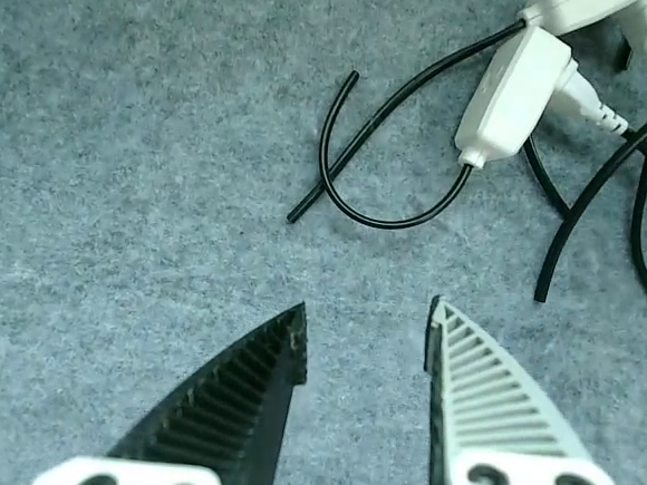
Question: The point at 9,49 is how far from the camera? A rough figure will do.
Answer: 21 cm

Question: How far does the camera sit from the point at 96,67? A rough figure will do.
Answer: 21 cm

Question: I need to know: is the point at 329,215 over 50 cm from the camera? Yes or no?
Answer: no

